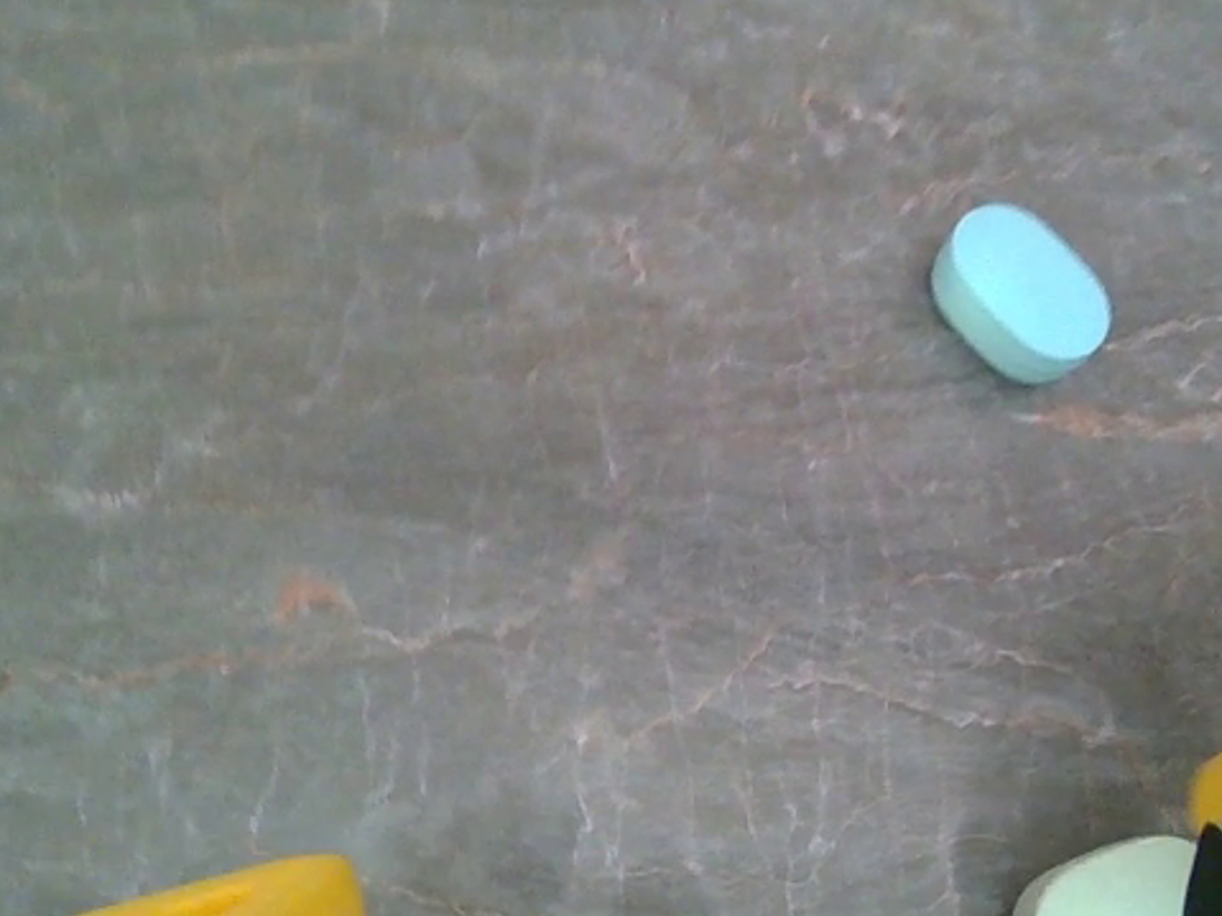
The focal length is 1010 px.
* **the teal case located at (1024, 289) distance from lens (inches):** 12.3
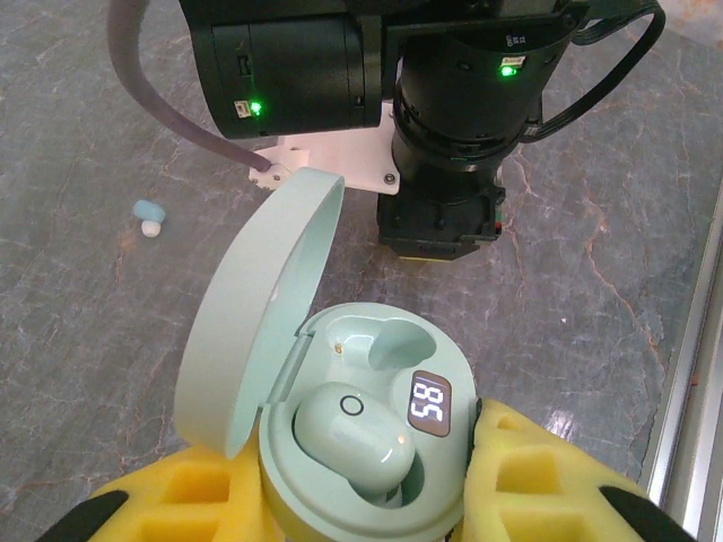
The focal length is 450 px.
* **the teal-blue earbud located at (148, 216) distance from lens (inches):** 11.8
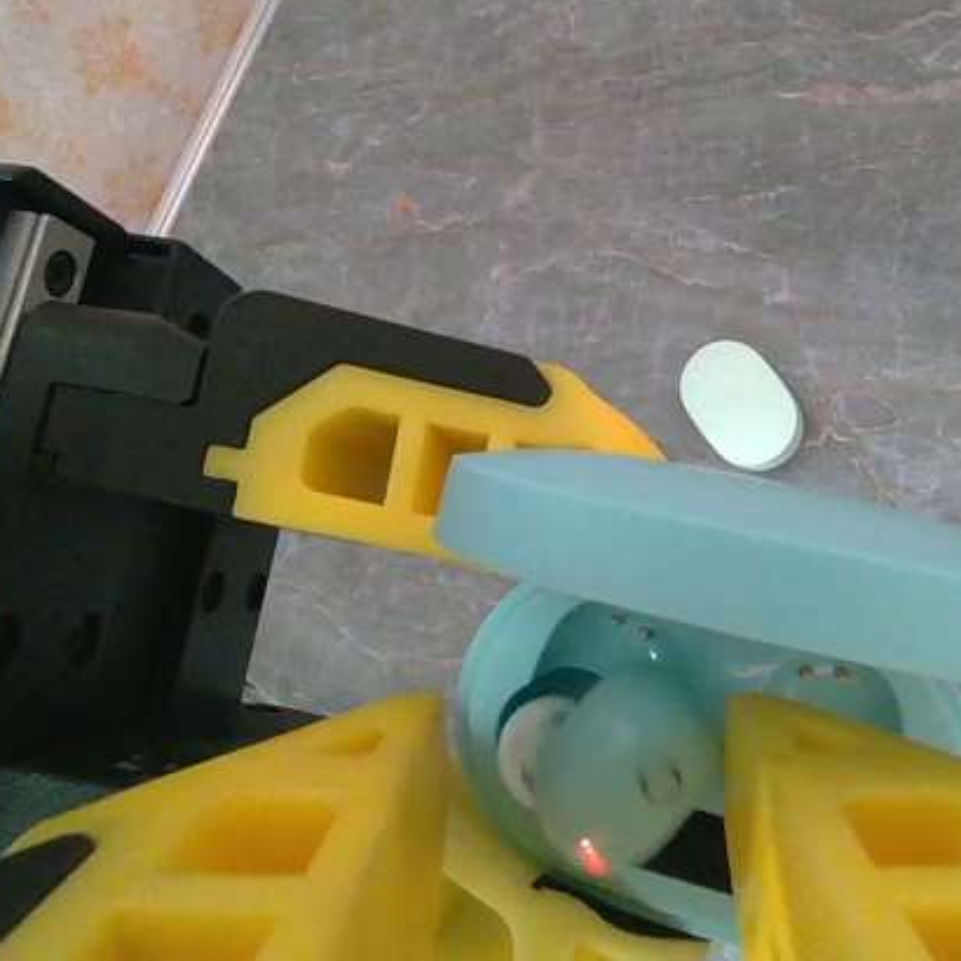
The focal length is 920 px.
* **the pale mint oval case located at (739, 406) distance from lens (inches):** 15.4
